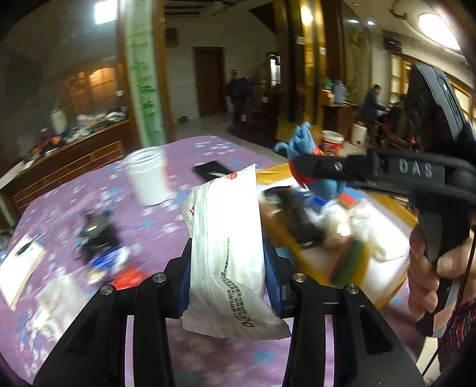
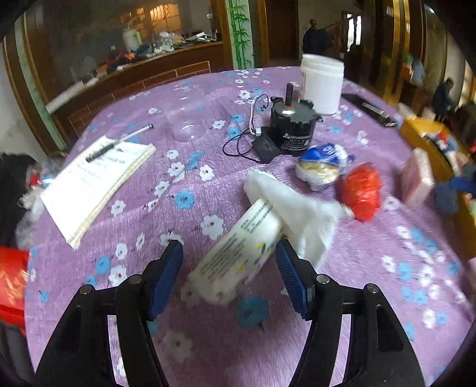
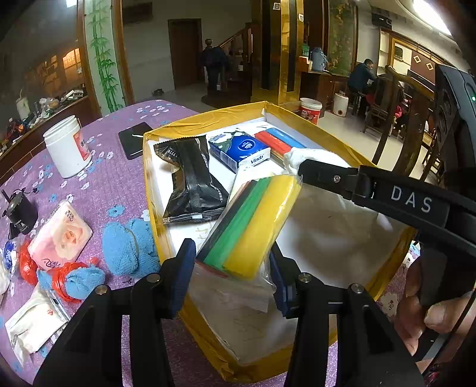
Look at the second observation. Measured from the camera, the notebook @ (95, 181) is 21.5cm away.
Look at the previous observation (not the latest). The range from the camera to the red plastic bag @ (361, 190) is 13.6cm.
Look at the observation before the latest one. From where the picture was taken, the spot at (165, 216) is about 16.2cm away.
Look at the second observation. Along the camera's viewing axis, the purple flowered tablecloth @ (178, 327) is 10.9cm out.
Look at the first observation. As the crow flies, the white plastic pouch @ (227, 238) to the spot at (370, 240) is 26.5cm.
